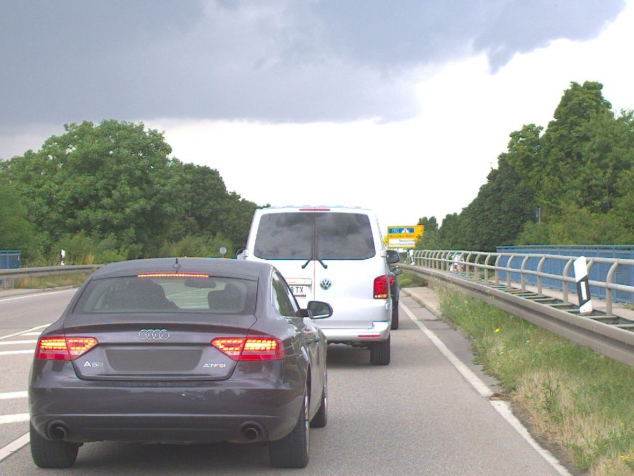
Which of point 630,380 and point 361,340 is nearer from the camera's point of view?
point 630,380

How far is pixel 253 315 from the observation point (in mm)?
11511

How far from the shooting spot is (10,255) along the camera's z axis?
60.4 meters

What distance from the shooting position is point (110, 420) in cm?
1130

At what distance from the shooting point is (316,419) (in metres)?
11.9

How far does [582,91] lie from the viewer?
70.6m

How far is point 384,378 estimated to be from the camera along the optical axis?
20317 millimetres

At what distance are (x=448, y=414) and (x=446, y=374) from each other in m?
4.54

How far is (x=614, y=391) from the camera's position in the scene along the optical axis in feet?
48.7

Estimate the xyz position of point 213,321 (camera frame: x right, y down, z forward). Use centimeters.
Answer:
(-65, 51, 1142)

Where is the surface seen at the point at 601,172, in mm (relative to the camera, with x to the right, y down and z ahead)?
(10366, -2355, 66898)

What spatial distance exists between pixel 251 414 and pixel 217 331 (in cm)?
55

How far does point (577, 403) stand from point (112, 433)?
4.79 metres

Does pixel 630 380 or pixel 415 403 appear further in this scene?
pixel 415 403

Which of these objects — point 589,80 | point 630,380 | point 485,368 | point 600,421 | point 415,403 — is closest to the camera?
point 600,421

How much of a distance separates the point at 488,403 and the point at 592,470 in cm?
538

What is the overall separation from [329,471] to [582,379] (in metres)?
5.09

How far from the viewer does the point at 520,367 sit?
61.5ft

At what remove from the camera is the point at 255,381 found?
37.2ft

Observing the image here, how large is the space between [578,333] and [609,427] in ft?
23.3

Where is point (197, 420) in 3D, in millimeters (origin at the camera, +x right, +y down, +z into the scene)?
(-725, 1107, 11228)

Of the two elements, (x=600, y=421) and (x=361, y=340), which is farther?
(x=361, y=340)

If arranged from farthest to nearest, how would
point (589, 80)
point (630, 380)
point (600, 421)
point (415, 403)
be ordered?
point (589, 80), point (415, 403), point (630, 380), point (600, 421)
